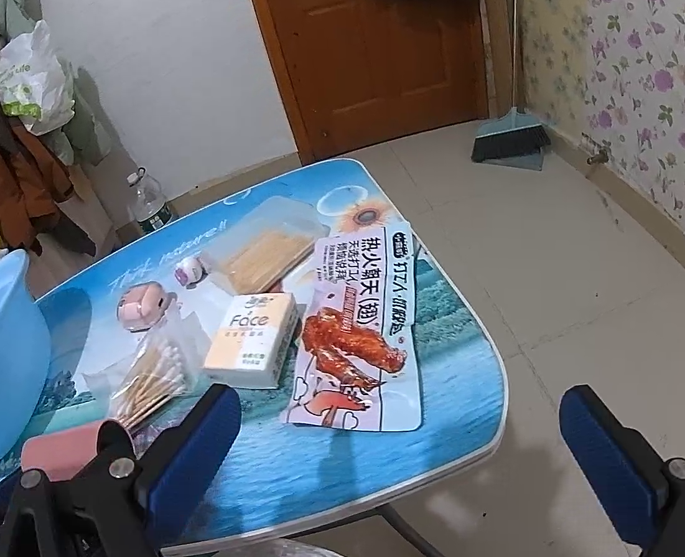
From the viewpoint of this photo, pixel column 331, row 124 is 1.561 m away.
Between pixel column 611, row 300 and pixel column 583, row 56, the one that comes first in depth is pixel column 611, row 300.
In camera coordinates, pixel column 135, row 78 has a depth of 1.252 m.
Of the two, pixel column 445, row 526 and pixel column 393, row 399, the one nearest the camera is pixel column 393, row 399.
